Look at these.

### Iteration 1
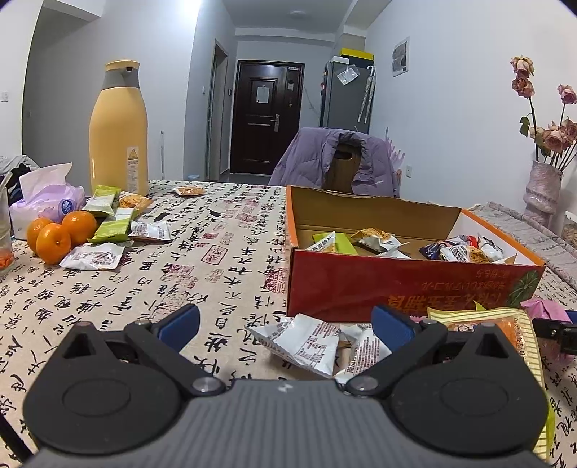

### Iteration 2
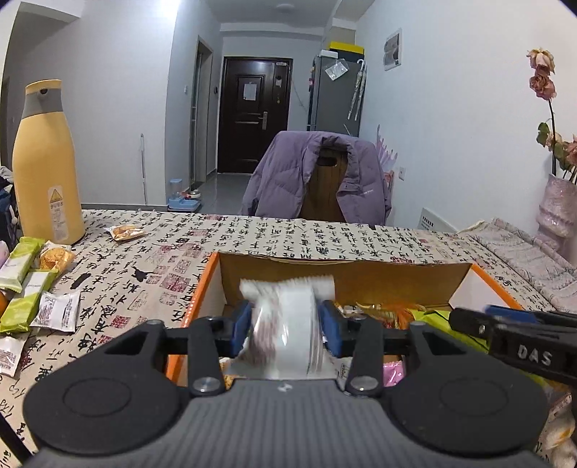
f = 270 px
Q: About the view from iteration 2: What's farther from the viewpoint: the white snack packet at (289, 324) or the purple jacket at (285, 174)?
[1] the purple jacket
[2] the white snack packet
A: 1
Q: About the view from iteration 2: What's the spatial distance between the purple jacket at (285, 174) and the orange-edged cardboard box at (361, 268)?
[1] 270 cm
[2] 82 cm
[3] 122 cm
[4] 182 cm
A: 2
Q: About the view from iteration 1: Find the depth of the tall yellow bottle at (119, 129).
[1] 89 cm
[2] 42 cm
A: 2
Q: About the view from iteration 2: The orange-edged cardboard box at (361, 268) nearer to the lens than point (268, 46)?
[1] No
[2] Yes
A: 2
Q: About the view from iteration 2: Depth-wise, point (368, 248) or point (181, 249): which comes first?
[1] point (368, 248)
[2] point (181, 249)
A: 2
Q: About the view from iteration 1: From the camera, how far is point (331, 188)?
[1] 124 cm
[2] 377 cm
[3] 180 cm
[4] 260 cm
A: 1
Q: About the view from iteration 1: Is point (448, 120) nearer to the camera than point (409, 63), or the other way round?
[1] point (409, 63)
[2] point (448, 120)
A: 2
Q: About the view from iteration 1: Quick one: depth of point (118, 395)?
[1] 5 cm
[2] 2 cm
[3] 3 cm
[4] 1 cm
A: 1
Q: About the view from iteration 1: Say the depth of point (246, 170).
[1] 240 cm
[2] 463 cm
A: 2
